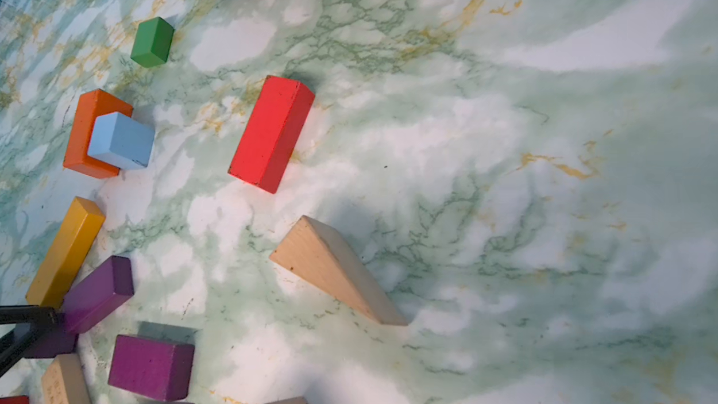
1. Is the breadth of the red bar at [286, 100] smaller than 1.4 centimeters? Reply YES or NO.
NO
